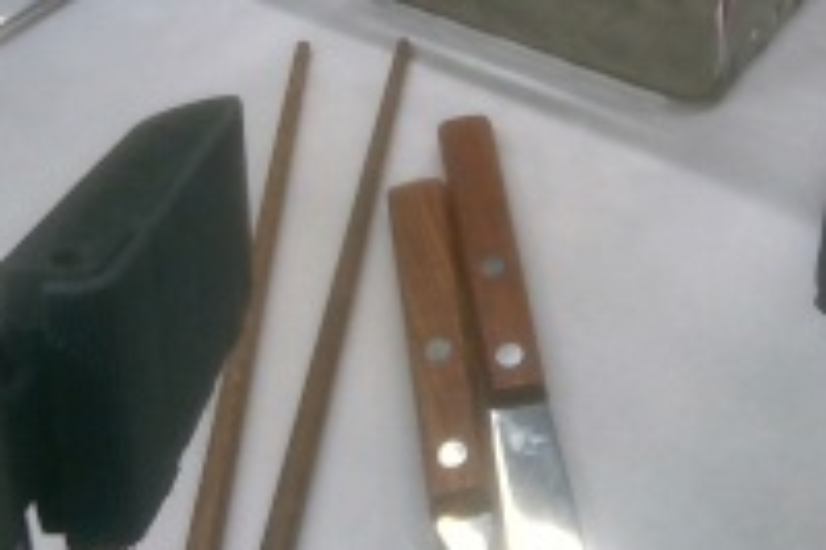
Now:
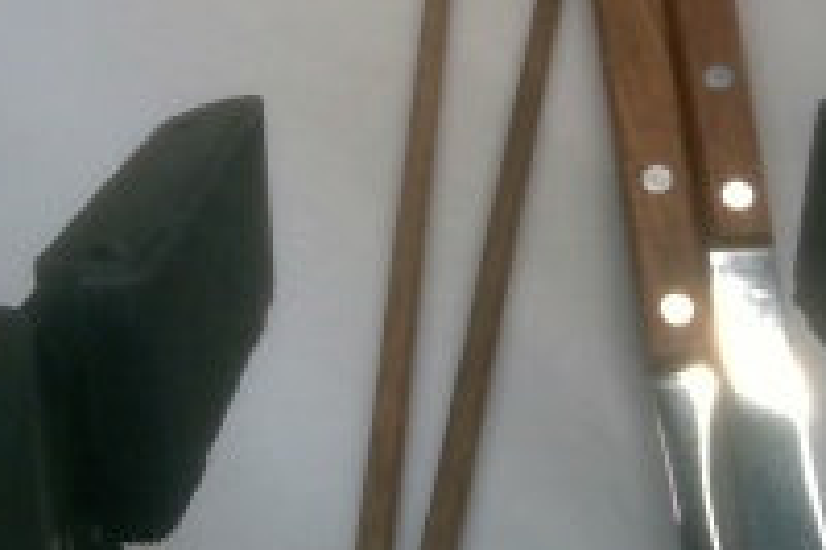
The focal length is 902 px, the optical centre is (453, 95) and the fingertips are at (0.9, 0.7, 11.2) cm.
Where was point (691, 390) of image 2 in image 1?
[468, 525]
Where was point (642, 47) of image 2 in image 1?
[427, 251]
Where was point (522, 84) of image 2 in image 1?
[331, 300]
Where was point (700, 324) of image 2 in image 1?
[475, 466]
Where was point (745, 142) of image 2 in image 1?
[517, 315]
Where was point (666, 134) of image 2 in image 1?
[447, 314]
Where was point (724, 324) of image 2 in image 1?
[503, 468]
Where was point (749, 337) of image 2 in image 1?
[527, 476]
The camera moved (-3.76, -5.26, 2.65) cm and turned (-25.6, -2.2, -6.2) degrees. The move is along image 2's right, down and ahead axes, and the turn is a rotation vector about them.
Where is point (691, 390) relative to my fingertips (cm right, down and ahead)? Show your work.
In image 1: (468, 525)
Lens distortion: small
Without the rotation = (468, 525) rotated by (25.6, 2.2, 6.2) degrees = (479, 95)
Parallax in y = 95 − 390 = -295 px
Pixels from centre = 95 − 95 = 0 px
Depth = (focal length × move down − pixels from centre × move ahead) / parallax = (902 × (-5.26) − 0 × 2.65) / (-295) = (-4744.52 − 0) / (-295) = -4744.52 / (-295) = 16.1 cm
Right of the camera = (x − centre x) × depth / focal length = (691 − 453) × 16.1 / 902 = 4.2 cm
Down from the camera = (y − centre y) × depth / focal length = (390 − 95) × 16.1 / 902 = 5.3 cm
From the fingertips = (right, down, depth) − fingertips = (4.2, 5.3, 16.1) − (0.9, 0.7, 11.2) = (3.3, 4.6, 4.9) cm
Would the fingertips close on that exact spot? no
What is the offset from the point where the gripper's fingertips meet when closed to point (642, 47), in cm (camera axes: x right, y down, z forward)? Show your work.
In image 1: (427, 251)
Lens distortion: small
Without the rotation = (427, 251) rotated by (25.6, 2.2, 6.2) degrees = (467, -161)
Parallax in y = -161 − 47 = -208 px
Pixels from centre = -161 − 95 = -256 px
Depth = (focal length × move down − pixels from centre × move ahead) / parallax = (902 × (-5.26) − (-256) × 2.65) / (-208) = (-4744.52 − (-678.4)) / (-208) = -4066.12 / (-208) = 19.5 cm
Right of the camera = (x − centre x) × depth / focal length = (642 − 453) × 19.5 / 902 = 4.1 cm
Down from the camera = (y − centre y) × depth / focal length = (47 − 95) × 19.5 / 902 = -1.0 cm
From the fingertips = (right, down, depth) − fingertips = (4.1, -1.0, 19.5) − (0.9, 0.7, 11.2) = (3.2, -1.7, 8.3) cm
Would the fingertips close on that exact spot? no
